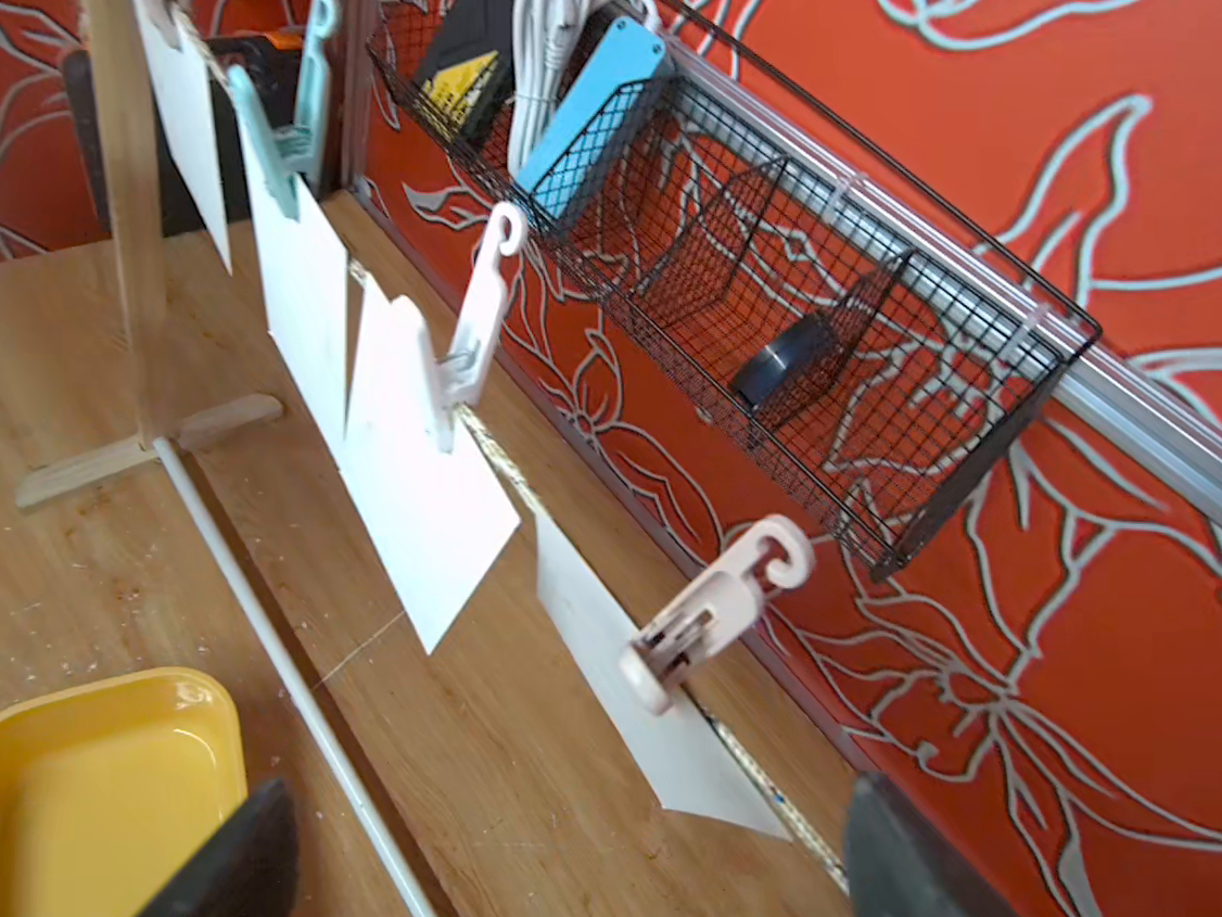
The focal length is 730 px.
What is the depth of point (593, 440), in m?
0.850
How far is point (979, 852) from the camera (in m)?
0.638
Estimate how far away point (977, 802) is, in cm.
62.5
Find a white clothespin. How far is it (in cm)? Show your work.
Position in the image: (462, 371)
Endpoints: (436, 431), (518, 209)
Span in pixels = √((518 - 436)² + (431 - 209)²) = 237 px
Physical span ≈ 6.7 cm
Depth = focal length × physical span / span in pixels = 730 × 6.7 / 237 = 20.6 cm
